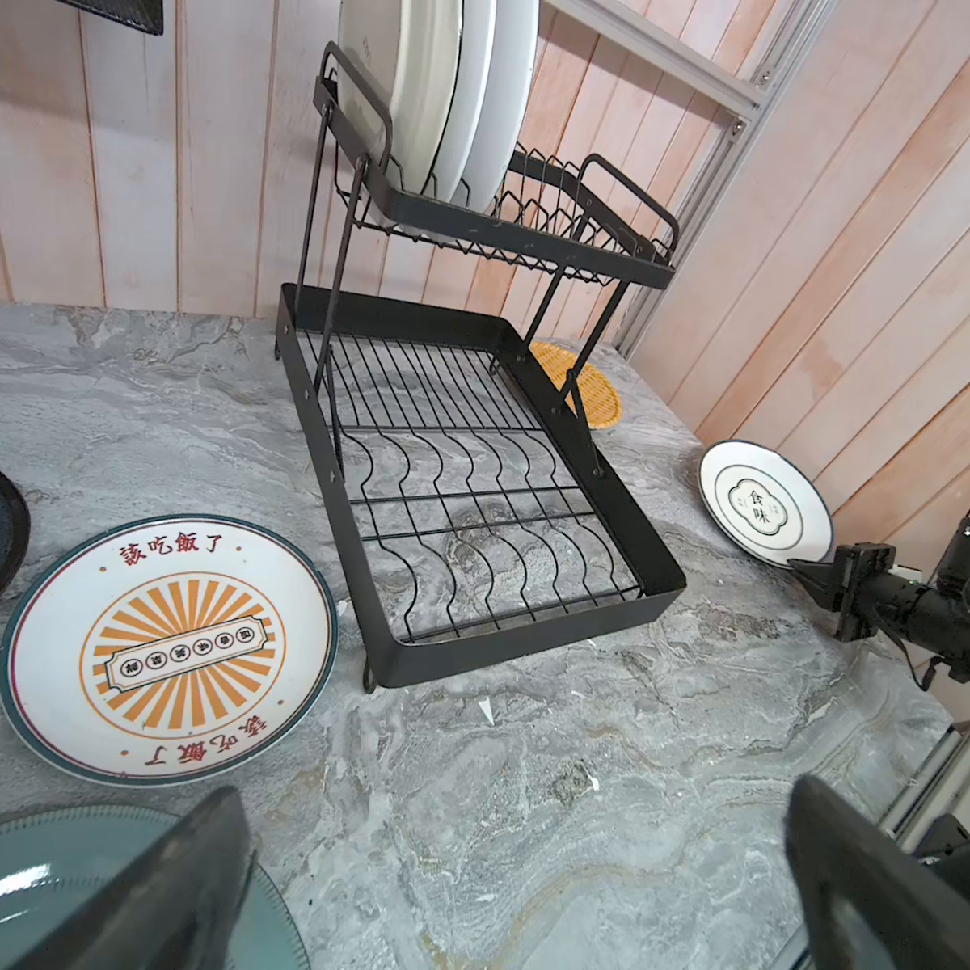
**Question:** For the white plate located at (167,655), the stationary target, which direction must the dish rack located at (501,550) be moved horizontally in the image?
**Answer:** left

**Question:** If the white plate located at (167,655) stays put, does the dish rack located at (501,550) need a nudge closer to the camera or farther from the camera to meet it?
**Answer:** closer

